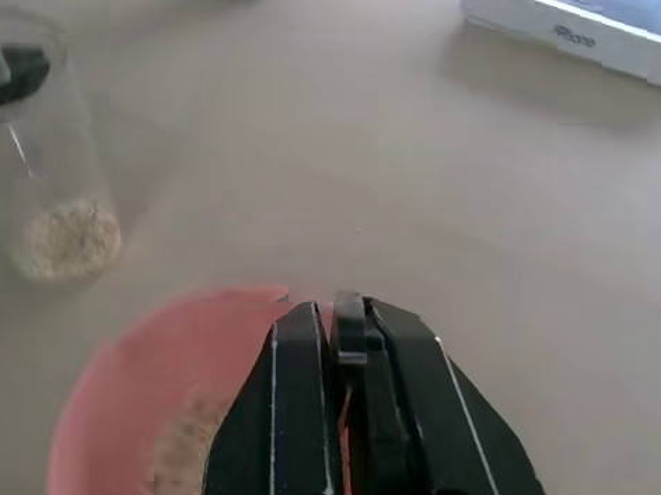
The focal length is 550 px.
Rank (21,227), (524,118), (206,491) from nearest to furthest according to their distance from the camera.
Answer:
(206,491)
(21,227)
(524,118)

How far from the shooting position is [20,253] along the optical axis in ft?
0.951

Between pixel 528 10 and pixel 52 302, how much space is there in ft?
1.236

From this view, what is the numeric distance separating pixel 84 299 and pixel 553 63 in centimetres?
35.6

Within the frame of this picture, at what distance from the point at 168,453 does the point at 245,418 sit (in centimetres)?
18.8

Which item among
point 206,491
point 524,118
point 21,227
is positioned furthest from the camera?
point 524,118

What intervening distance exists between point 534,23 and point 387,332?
404 millimetres

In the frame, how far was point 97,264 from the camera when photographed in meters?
0.300

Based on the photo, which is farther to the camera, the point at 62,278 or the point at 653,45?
the point at 653,45

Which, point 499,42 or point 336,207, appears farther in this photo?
point 499,42

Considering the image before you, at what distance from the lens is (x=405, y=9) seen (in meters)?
0.466

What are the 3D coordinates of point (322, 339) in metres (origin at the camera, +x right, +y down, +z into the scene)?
(-0.001, 0.013, 0.078)

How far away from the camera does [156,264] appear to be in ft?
0.990

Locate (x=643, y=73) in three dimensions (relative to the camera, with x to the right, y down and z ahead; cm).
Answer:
(20.9, -11.7, 39.8)

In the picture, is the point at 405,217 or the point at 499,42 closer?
the point at 405,217

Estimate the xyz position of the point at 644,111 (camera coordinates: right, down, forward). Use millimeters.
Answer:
(207, -90, 389)

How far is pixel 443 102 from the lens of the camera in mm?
395

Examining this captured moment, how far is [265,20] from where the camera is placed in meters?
0.455

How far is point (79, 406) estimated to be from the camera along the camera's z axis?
201 mm

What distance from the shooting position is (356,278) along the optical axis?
0.970 feet

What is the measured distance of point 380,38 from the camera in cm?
44.1

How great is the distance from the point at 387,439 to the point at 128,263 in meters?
0.269
